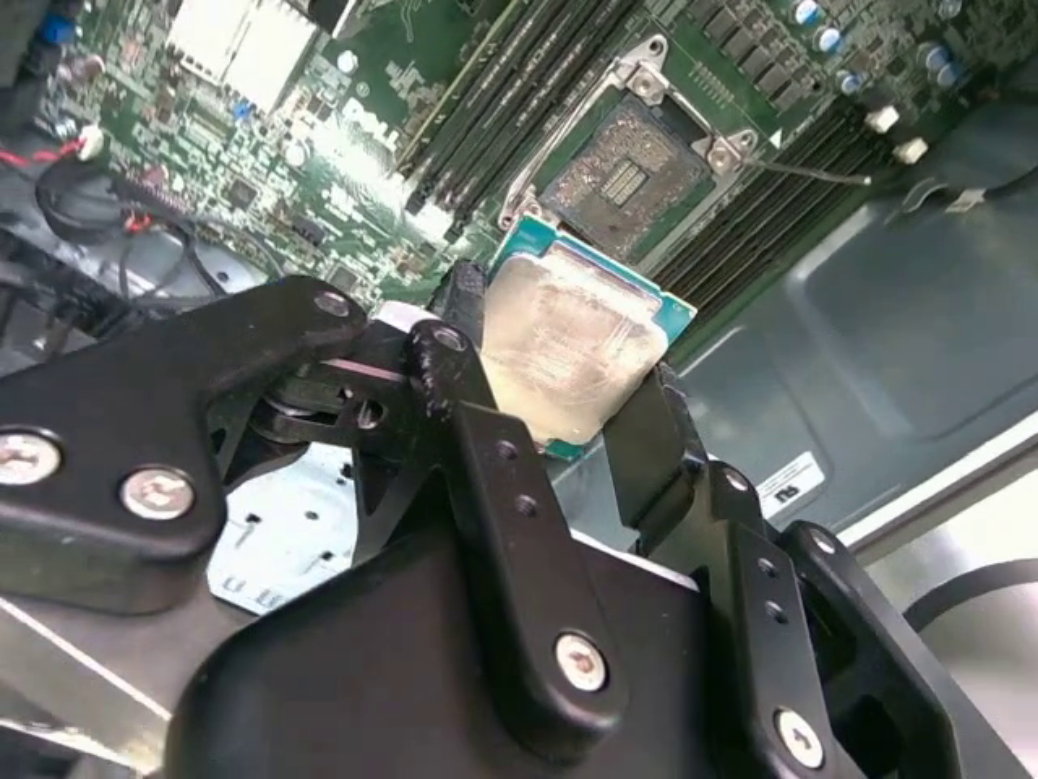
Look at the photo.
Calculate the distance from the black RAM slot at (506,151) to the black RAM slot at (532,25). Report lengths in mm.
Approximately 50 millimetres.
